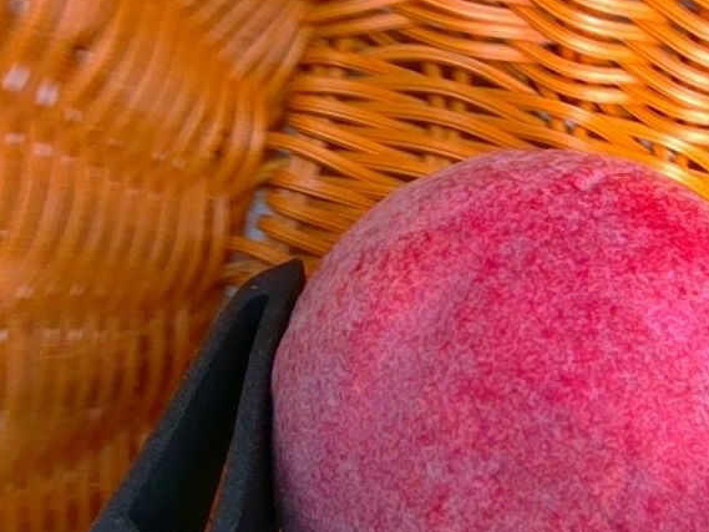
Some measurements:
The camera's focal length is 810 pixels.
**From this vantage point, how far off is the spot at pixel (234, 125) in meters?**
0.151 m

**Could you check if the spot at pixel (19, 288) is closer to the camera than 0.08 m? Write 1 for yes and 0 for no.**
0

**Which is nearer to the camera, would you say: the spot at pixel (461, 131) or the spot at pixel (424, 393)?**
The spot at pixel (424, 393)

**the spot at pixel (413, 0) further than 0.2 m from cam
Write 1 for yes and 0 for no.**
0

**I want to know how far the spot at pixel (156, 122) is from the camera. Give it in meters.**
0.131 m

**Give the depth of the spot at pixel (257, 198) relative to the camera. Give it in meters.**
0.164 m

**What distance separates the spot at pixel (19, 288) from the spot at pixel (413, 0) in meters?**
0.084 m

